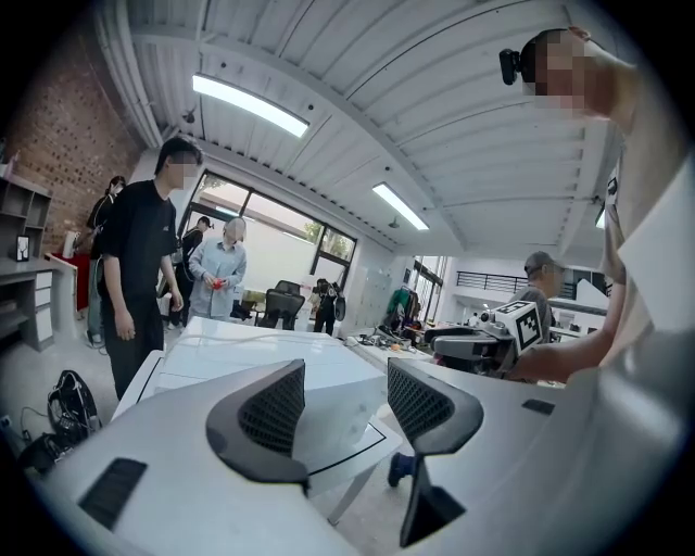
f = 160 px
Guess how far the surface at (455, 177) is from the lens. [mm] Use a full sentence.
From the lens, the surface at (455, 177) is about 1698 mm away.
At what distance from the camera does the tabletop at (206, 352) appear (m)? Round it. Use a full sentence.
The tabletop at (206, 352) has a depth from the camera of 0.26 m.
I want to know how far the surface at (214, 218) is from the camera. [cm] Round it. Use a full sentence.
The surface at (214, 218) is at a depth of 237 cm.
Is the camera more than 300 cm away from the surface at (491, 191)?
Nope.
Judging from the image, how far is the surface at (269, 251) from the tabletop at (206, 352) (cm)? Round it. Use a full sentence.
As the crow flies, the surface at (269, 251) to the tabletop at (206, 352) is 320 cm.
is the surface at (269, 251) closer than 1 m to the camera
Nope.
